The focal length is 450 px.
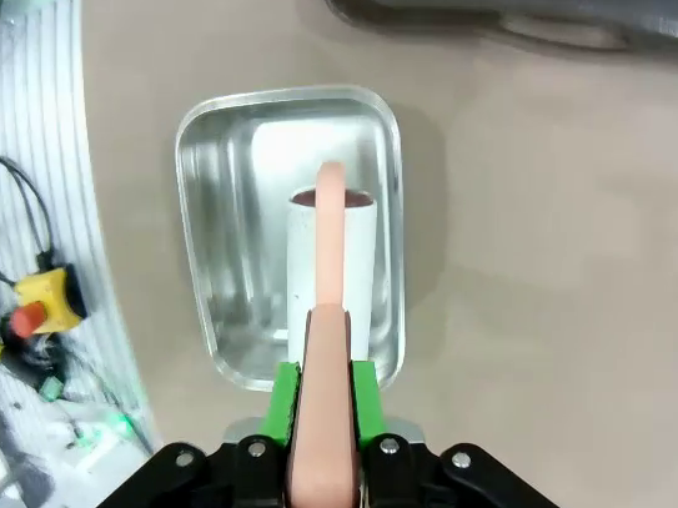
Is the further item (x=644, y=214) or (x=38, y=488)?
(x=38, y=488)

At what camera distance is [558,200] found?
271mm

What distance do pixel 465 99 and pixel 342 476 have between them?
23.6 centimetres

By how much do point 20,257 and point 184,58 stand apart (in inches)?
18.54

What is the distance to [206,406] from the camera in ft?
1.229

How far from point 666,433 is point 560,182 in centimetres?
25.1

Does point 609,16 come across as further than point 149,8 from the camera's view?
No

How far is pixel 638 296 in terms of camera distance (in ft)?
0.909

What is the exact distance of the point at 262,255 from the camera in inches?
12.63

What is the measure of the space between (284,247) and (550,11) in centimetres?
24.0

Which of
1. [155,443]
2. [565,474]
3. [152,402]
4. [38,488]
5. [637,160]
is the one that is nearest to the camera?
[637,160]

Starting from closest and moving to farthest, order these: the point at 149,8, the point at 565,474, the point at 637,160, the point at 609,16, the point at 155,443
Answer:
the point at 609,16 < the point at 637,160 < the point at 149,8 < the point at 565,474 < the point at 155,443

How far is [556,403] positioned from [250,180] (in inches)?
11.24

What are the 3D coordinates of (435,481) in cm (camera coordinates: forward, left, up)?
(9.8, -2.4, -5.5)

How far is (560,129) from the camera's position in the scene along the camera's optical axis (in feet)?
0.846

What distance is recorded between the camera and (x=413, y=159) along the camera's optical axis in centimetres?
28.2

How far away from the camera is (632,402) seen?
30.1 cm

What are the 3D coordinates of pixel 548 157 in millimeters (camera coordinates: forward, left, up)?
(265, -134, 63)

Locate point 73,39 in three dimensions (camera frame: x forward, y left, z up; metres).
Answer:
(0.445, 0.322, 0.268)

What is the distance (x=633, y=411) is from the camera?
303mm

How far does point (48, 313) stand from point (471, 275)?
51.1 centimetres

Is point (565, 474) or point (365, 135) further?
point (565, 474)

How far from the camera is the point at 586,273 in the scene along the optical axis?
28.1cm
